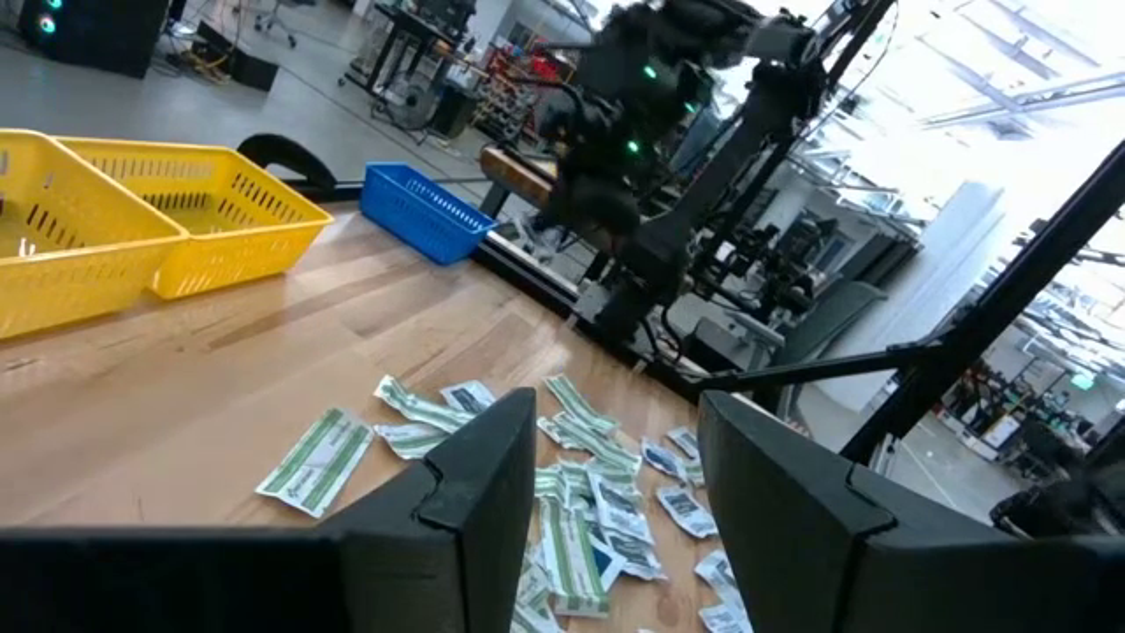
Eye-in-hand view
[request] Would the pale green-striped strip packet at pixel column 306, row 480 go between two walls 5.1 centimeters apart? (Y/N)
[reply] Y
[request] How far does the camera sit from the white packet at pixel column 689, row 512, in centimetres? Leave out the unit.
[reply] 50
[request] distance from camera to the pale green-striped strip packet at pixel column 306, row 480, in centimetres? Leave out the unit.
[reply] 30
